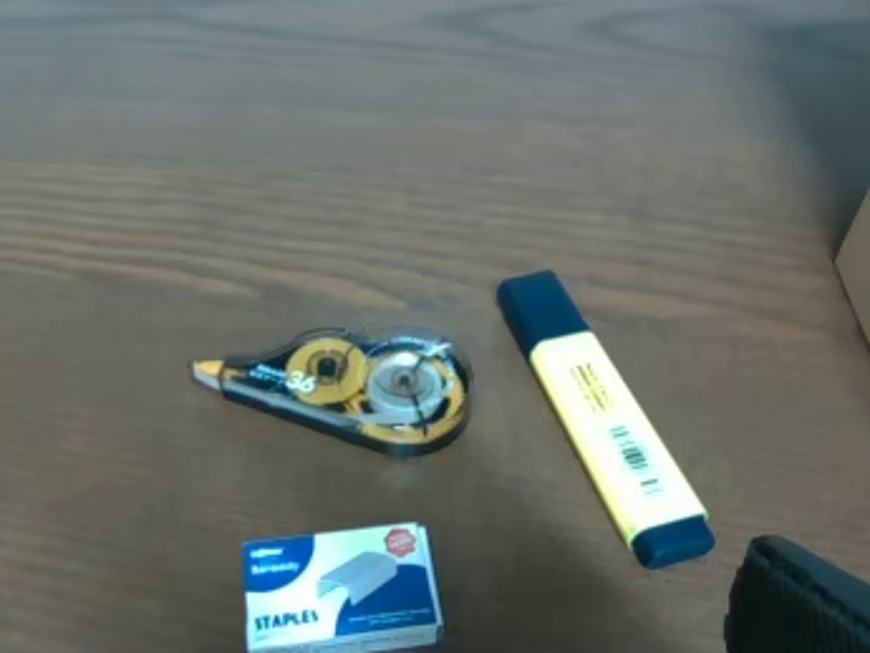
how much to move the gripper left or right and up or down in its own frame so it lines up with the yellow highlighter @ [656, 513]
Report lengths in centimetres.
9 centimetres right, then 9 centimetres down
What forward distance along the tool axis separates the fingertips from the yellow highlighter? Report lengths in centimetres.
Approximately 12 centimetres
